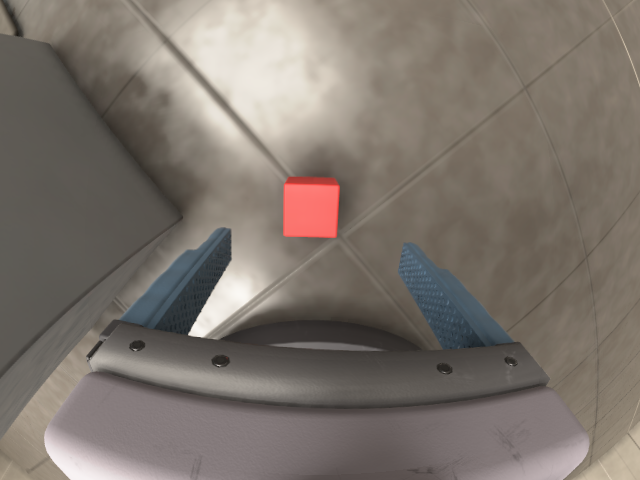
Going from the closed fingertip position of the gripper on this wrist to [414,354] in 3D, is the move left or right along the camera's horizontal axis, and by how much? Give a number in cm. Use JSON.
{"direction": "right", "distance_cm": 2.8}

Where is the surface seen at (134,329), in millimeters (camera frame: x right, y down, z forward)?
(-53, 26, 72)

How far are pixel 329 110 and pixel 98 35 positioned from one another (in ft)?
1.019

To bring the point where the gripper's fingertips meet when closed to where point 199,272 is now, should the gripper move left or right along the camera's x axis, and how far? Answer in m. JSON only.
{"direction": "left", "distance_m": 0.057}

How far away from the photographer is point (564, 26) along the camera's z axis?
23.7 cm

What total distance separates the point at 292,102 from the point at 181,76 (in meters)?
0.128

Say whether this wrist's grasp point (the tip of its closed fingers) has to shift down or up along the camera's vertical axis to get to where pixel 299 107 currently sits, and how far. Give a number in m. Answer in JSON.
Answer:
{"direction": "up", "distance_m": 0.143}

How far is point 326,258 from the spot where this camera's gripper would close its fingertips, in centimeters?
13.3

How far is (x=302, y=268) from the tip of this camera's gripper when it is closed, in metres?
0.139

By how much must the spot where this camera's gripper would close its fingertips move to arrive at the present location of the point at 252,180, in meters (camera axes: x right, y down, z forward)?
(-0.070, -0.071, 0.100)

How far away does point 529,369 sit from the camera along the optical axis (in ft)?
0.223

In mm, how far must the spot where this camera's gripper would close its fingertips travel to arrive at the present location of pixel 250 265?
156

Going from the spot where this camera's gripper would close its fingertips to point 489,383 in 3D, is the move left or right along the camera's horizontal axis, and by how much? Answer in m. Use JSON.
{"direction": "right", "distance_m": 0.047}

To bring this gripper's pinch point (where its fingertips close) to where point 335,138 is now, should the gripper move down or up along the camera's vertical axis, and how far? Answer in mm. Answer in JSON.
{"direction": "up", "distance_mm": 112}

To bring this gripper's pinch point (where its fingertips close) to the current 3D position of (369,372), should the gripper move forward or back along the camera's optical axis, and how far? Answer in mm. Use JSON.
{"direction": "back", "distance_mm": 139}

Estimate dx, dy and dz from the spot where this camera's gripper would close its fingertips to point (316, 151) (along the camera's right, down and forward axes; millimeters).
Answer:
(-2, -99, 92)

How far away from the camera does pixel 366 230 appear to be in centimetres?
33.1

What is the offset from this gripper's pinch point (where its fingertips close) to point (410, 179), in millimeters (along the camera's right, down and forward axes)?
(101, -74, 104)

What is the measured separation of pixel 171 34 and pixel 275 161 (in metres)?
0.194

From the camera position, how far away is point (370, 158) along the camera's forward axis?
304mm
